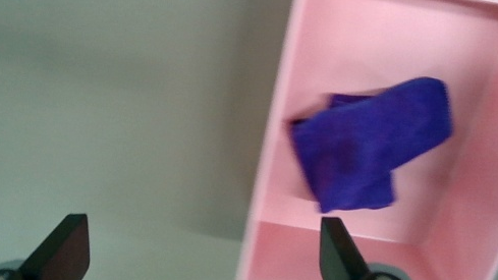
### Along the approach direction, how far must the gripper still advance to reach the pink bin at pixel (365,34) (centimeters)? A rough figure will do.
26 centimeters.

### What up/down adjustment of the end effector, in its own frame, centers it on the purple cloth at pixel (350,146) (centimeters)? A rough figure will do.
Down by 4 centimeters.

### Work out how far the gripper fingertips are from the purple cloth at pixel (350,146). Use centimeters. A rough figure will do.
29 centimeters.

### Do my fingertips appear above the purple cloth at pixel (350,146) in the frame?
No.

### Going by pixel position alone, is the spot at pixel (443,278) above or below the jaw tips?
Below.

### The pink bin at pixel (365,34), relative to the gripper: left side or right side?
Right.

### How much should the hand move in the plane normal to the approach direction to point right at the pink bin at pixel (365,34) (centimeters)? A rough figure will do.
Right by 15 centimeters and up by 8 centimeters.

